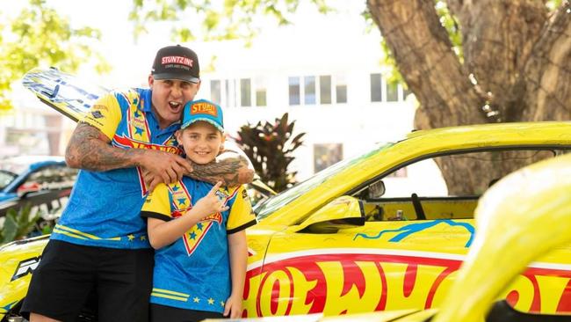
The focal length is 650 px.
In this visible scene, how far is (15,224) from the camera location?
740 centimetres

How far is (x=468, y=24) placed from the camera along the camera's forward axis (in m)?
7.45

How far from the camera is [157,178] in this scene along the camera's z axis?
2717mm

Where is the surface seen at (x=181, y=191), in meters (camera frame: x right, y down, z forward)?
(-0.44, 0.13, 2.75)

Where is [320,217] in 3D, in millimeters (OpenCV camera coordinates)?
(151, 247, 2834)

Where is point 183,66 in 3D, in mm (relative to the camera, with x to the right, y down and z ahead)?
(-457, -422, 2904)

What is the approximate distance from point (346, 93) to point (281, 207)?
79.4 feet

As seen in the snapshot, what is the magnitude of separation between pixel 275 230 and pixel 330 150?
976 inches

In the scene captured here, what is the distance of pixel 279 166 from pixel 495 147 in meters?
6.94

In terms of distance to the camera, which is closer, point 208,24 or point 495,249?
point 495,249

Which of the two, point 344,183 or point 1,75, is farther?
point 1,75

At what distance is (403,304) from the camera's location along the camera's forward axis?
2.75m

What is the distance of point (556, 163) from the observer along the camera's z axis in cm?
119

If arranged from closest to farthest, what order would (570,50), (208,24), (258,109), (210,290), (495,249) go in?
1. (495,249)
2. (210,290)
3. (570,50)
4. (208,24)
5. (258,109)

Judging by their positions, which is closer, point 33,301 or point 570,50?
point 33,301

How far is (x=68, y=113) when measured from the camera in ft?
10.5

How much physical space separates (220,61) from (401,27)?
2124 cm

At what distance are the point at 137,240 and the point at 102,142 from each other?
449mm

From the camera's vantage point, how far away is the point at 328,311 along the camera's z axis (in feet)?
9.13

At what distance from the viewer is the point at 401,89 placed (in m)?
26.4

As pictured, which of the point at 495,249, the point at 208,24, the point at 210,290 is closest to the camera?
the point at 495,249

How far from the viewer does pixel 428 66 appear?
6.65 meters

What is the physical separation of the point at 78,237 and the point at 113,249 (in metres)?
0.16
